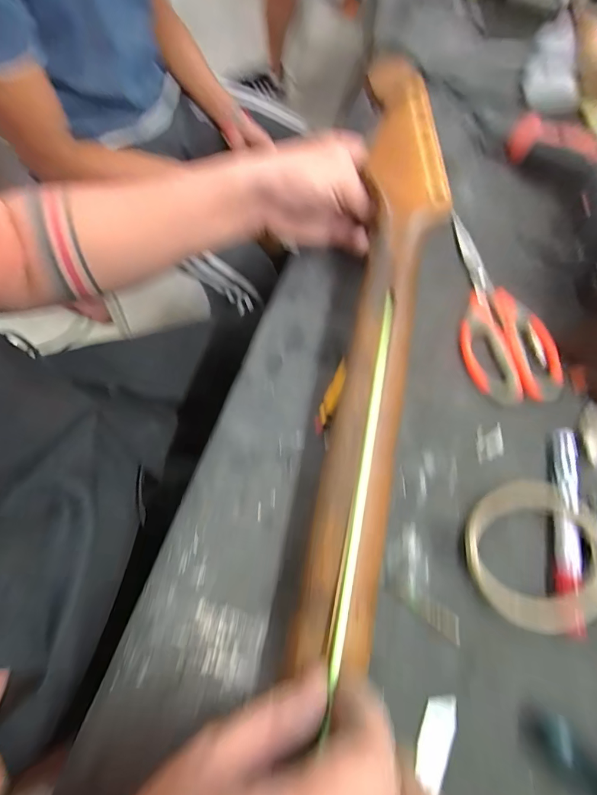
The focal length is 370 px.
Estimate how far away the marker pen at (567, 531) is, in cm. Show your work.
Opposite edges: (562, 428), (570, 634)
Actual size across the line of sight ≈ 14.8 cm
Apparent size = √((570 - 562)² + (634 - 428)²) = 206 px
Distance from the camera = focal length · actual size / apparent size = 370 · 14.8 / 206 = 26.6 cm
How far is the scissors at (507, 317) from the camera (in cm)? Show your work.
Opposite edges: (453, 212), (555, 399)
Actual size across the line of sight ≈ 19.8 cm
Apparent size = √((555 - 453)² + (399 - 212)²) = 213 px
Distance from the camera = focal length · actual size / apparent size = 370 · 19.8 / 213 = 34.4 cm
